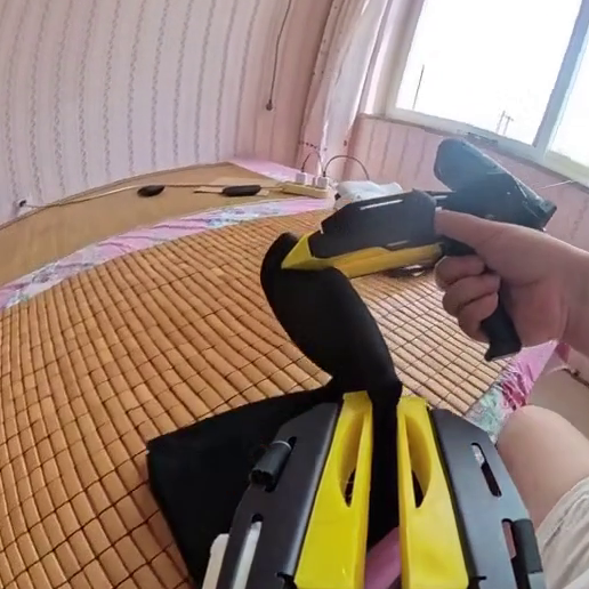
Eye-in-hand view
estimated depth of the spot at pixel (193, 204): 132 centimeters
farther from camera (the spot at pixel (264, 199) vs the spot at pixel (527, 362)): The spot at pixel (264, 199)
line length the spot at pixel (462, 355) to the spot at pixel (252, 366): 41 centimeters
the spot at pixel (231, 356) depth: 56 centimeters
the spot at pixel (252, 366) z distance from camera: 53 centimeters
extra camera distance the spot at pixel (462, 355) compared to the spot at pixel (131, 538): 29 centimeters
